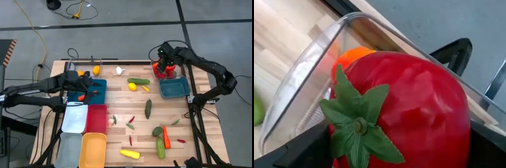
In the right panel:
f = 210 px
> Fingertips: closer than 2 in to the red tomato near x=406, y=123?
yes
